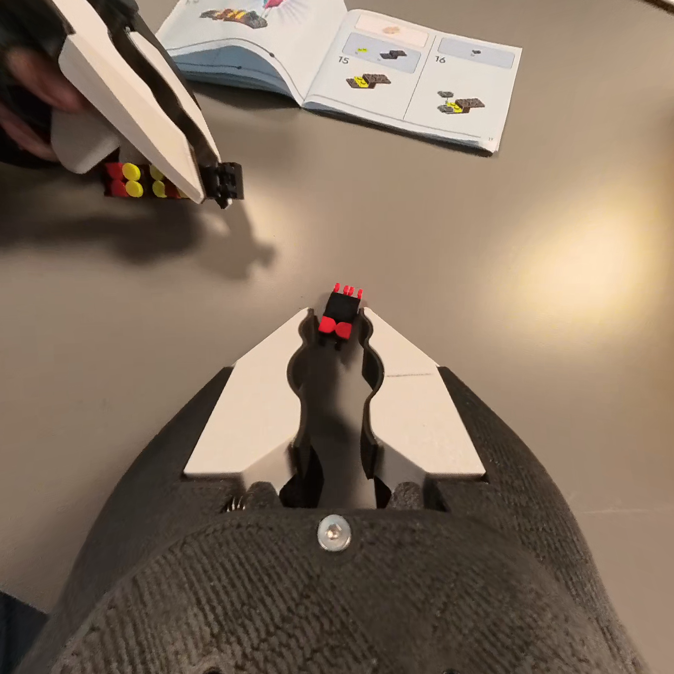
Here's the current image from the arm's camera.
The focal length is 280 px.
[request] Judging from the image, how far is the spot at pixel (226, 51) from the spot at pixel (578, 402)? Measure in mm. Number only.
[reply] 289
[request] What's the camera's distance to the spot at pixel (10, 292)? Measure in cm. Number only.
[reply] 16.1
